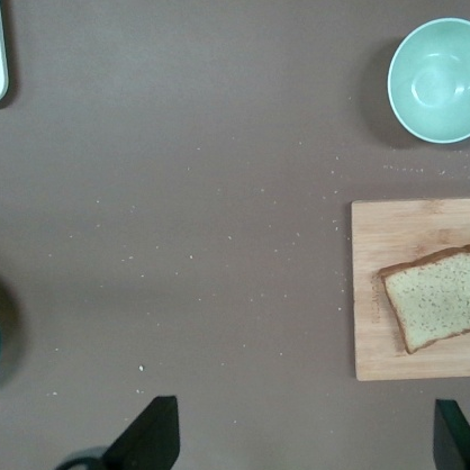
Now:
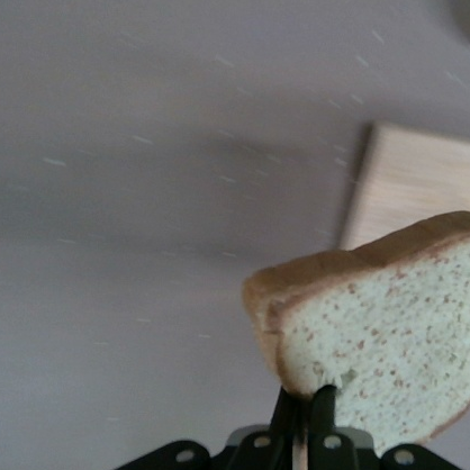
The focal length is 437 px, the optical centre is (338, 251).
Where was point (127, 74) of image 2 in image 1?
[220, 207]
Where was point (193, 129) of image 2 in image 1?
[254, 227]
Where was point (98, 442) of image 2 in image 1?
[229, 440]
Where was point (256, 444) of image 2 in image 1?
on the gripper
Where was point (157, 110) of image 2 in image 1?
[235, 221]
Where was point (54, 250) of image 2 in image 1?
[195, 305]
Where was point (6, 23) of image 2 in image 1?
[170, 197]
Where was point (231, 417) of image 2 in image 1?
[311, 418]
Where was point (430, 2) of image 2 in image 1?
[360, 134]
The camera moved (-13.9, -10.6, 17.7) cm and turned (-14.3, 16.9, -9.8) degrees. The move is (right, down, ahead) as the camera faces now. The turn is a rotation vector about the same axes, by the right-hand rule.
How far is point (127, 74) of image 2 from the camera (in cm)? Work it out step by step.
In image 1: (220, 207)
Lens distortion: small
Corrected for the turn = (220, 207) rotated by (14.3, -16.9, 9.8) degrees = (72, 39)
Disparity in x = 72 - 127 = -55 px
Pixels from centre = 72 - 338 = -266 px
Depth = (focal length * move right - pixels from centre * move ahead) / disparity = (437 * (-13.9) - (-266) * 17.7) / (-55) = (-6074.3 - (-4708.2)) / (-55) = -1366.1 / (-55) = 24.8 cm
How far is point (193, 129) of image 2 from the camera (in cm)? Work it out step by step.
In image 1: (254, 227)
Lens distortion: small
Corrected for the turn = (254, 227) rotated by (14.3, -16.9, 9.8) degrees = (116, 75)
Disparity in x = 116 - 193 = -77 px
Pixels from centre = 116 - 338 = -222 px
Depth = (focal length * move right - pixels from centre * move ahead) / disparity = (437 * (-13.9) - (-222) * 17.7) / (-77) = (-6074.3 - (-3929.4)) / (-77) = -2144.9 / (-77) = 27.9 cm
